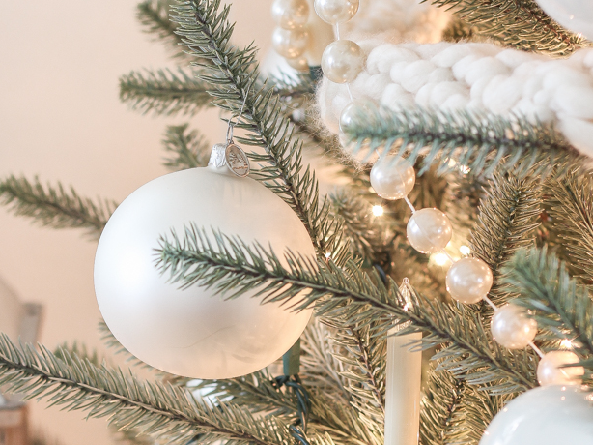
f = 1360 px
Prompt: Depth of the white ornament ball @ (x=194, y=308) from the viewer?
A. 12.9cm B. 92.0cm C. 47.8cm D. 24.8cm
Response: C.

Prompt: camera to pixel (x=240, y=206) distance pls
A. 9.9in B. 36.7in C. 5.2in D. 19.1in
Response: D.

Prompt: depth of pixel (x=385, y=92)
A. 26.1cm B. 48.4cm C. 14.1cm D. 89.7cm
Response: B.

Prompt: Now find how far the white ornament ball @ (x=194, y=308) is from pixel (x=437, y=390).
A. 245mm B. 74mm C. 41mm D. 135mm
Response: D.

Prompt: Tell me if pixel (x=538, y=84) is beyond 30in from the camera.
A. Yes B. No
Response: B.

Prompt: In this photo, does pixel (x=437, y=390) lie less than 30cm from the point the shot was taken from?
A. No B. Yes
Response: A.

